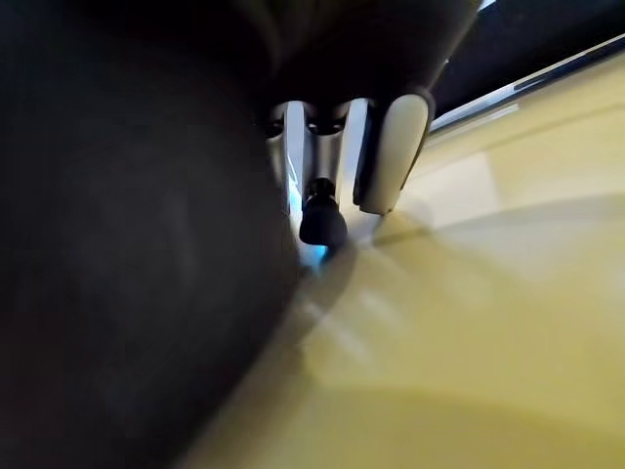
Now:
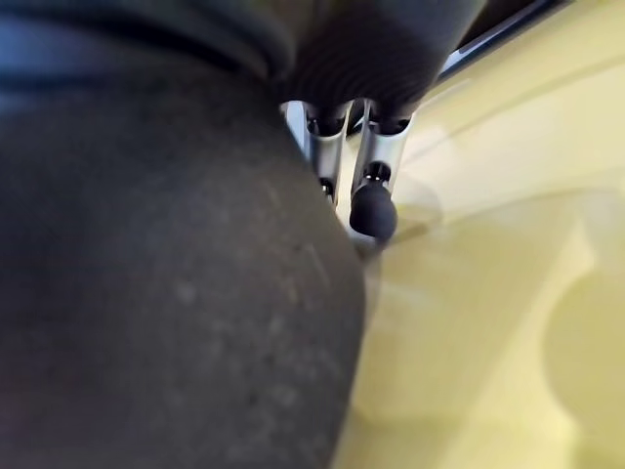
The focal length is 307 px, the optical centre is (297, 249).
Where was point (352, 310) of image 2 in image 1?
moved
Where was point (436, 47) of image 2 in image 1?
on the gripper
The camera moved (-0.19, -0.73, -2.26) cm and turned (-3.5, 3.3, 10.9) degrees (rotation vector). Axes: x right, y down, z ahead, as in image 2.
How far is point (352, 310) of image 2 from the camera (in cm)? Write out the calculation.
In image 1: it moved, so can't triangulate
Estimated depth ≈ 7.2 cm
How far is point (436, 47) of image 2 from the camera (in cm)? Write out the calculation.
In image 1: it moves with the camera, so can't triangulate
Estimated depth ≈ 6.5 cm
